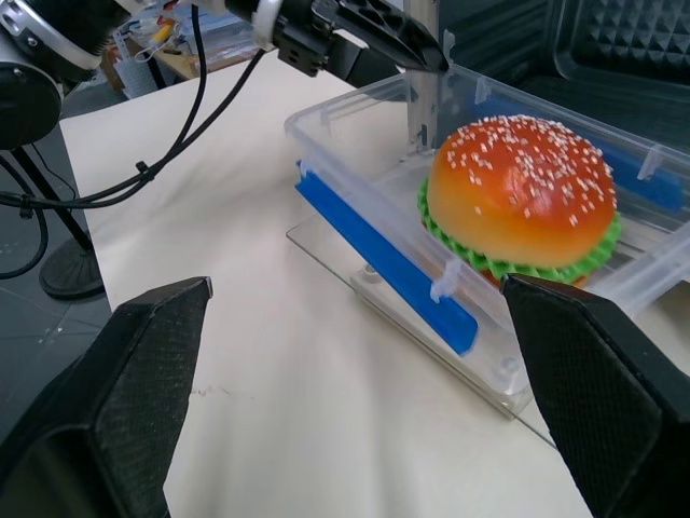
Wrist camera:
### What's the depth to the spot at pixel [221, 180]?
The spot at pixel [221, 180] sits about 411 millimeters away.

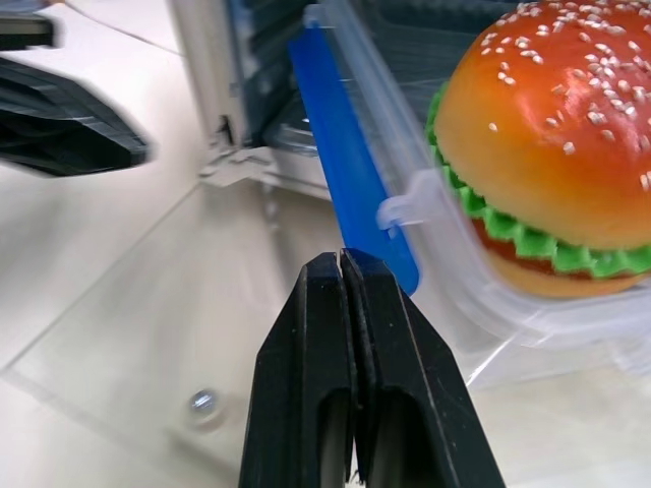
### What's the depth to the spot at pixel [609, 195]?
The spot at pixel [609, 195] sits about 109 millimeters away.

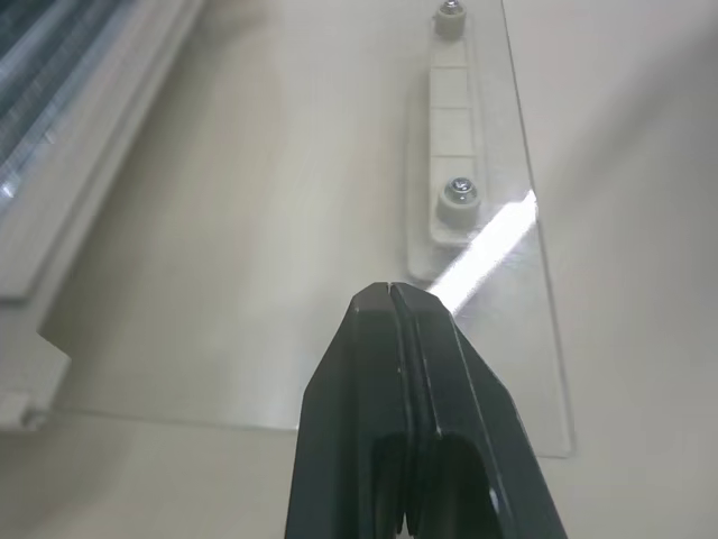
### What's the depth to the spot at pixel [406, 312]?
The spot at pixel [406, 312] sits about 74 millimeters away.

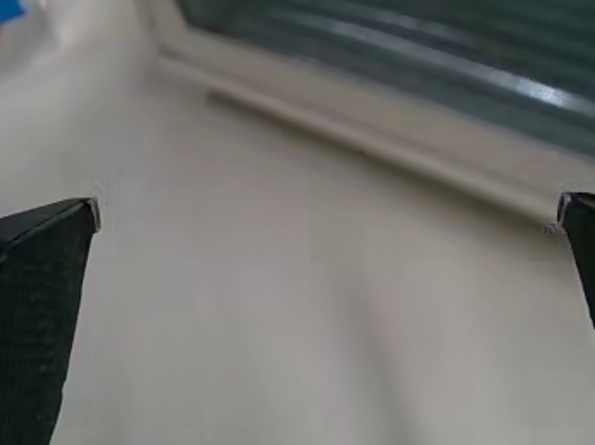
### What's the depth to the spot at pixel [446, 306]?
The spot at pixel [446, 306] sits about 222 millimeters away.

